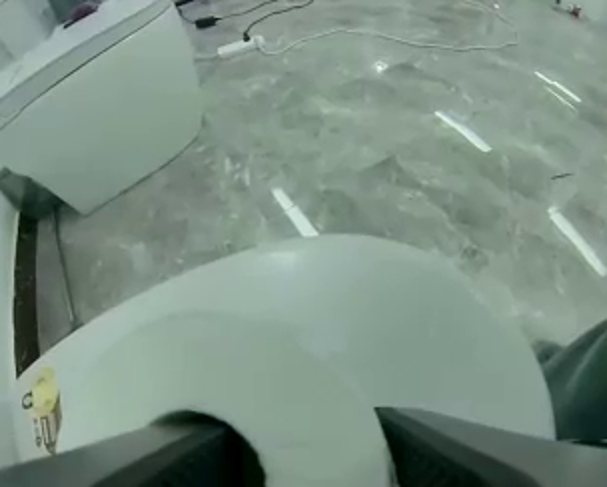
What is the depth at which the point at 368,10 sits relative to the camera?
1.392m

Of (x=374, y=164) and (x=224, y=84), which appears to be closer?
(x=374, y=164)

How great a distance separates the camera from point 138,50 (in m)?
0.682

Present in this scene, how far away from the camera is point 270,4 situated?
1.588 metres

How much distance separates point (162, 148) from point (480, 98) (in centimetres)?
110.0

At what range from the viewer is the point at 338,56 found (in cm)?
115.7

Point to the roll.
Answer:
(310, 424)

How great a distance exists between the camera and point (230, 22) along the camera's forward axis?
152.0cm

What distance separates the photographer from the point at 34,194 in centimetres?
90.2

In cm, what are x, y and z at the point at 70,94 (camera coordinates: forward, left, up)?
(63.8, 59.7, 39.7)

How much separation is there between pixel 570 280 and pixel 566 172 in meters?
0.379

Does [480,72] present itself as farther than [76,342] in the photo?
Yes

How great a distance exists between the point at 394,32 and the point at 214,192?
1132 millimetres

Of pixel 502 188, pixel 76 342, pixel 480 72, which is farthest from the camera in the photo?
pixel 480 72

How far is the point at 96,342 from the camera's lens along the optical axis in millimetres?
220

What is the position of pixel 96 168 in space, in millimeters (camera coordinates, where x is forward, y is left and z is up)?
(826, 635, 242)

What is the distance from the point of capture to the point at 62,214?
943 millimetres

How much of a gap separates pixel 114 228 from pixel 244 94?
0.673 metres
